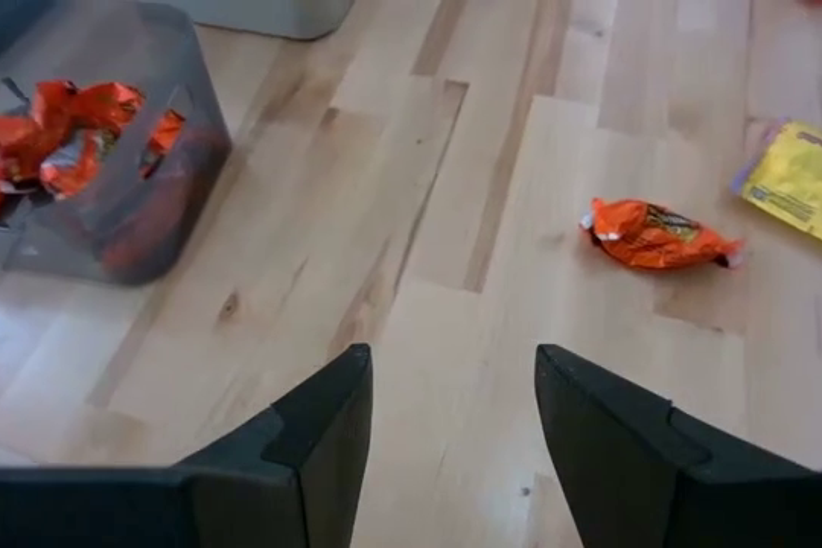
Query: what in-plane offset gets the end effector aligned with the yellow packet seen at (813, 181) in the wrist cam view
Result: 21.7 cm right, 1.3 cm up
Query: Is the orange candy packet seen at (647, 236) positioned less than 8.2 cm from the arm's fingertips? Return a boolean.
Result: false
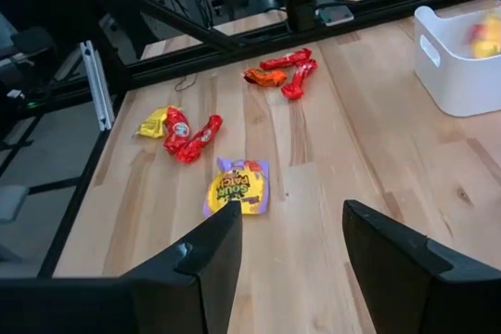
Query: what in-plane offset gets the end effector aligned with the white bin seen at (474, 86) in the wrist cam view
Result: 20.2 cm right, 2.2 cm up
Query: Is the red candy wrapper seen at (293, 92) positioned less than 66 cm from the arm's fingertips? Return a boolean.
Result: true
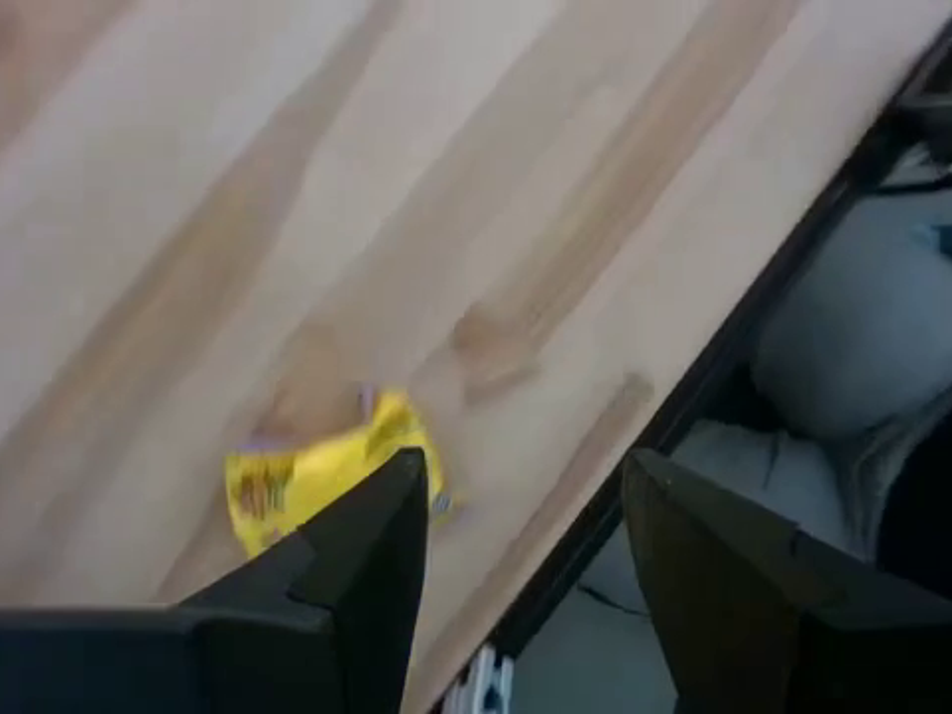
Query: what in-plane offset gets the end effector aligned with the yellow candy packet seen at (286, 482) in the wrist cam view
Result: 6.9 cm left, 5.1 cm down
